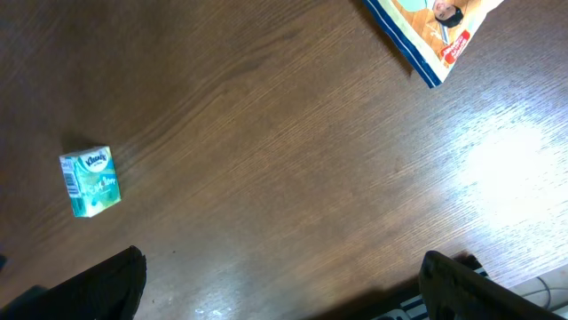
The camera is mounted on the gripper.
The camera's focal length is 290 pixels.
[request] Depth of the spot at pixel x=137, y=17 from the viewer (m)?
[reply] 0.311
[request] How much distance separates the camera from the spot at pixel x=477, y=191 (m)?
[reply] 0.311
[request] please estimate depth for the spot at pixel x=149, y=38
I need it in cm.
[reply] 31.5
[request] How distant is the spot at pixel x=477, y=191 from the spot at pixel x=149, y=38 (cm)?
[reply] 39.6
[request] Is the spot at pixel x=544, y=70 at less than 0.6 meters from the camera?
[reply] Yes
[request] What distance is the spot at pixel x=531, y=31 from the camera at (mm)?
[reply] 262
